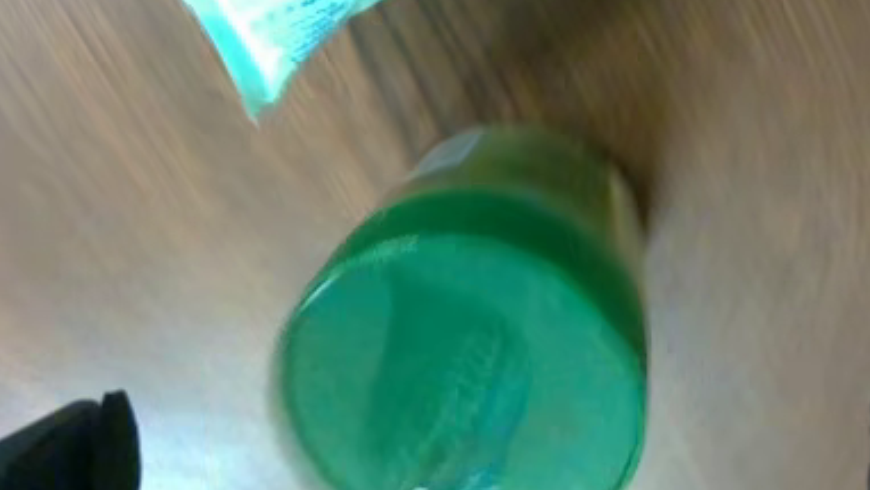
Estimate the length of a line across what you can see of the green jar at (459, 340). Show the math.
True span ≈ 6.3 cm
Opposite edges: (283, 340), (643, 340)
Span in the image = 643 - 283 = 360 px
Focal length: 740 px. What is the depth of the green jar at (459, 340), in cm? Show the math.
Depth = focal length * true span / span in the image = 740 * 6.3 / 360 = 12.9 cm
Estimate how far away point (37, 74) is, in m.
0.220
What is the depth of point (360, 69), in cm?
20.2
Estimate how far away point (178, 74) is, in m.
0.212
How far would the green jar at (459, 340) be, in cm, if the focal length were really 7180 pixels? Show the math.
Depth = focal length * true span / span in the image = 7180 * 6.3 / 360 = 125.7 cm
